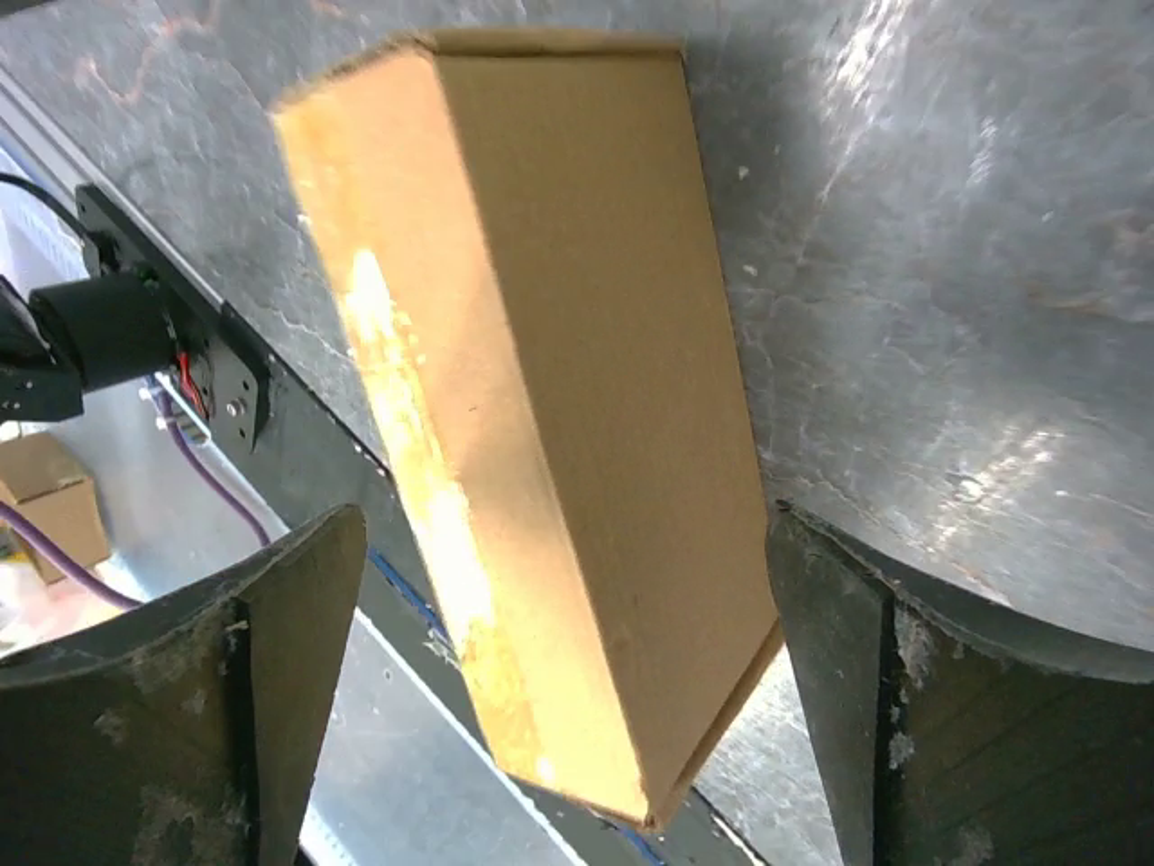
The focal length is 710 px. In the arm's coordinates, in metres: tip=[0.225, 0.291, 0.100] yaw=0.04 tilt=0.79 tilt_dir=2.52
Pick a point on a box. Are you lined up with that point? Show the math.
Box: at (498, 181)
Spot straight below the gripper: (582, 507)
Error right in the picture ~ -0.017 m
Error up in the picture ~ 0.067 m
Picture right, in the arm's axes = (cos(yaw), sin(yaw)) = (cos(0.04), sin(0.04)) = (0.999, 0.040)
Picture up, in the arm's axes = (-sin(yaw), cos(yaw)) = (-0.040, 0.999)
Move = error right * picture right + error up * picture up = -0.017 * (0.999, 0.040) + 0.067 * (-0.040, 0.999) = (-0.020, 0.066) m
Goal = tip + move = (0.225, 0.291) + (-0.020, 0.066) = (0.205, 0.357) m
Distance to move = sqrt((-0.020)**2 + 0.066**2) = 0.069 m
Lined up (within 0.02 m)? 0.069 >= 0.02, so no
